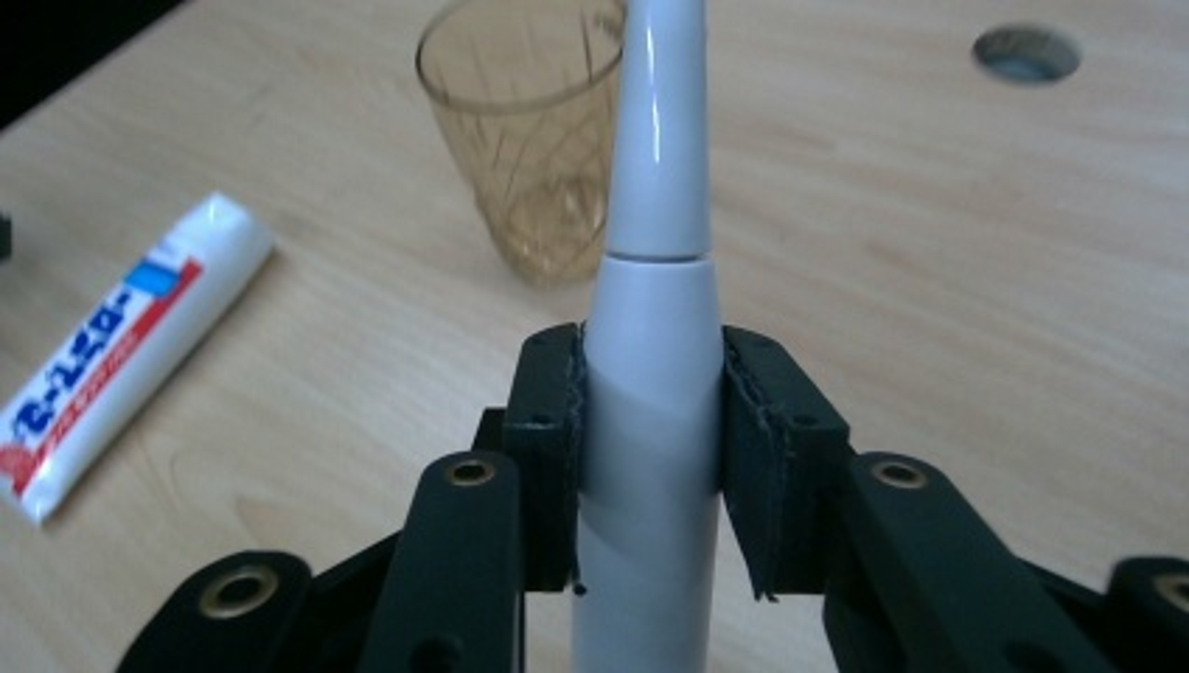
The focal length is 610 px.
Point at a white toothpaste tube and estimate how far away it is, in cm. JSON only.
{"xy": [79, 399], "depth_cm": 25.2}
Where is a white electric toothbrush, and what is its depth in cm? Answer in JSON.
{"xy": [654, 329], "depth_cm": 8.7}
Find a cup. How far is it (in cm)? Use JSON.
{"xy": [517, 57], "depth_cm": 25.0}
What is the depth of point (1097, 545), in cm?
19.6
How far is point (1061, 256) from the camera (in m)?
0.251
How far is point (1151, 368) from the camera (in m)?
0.223
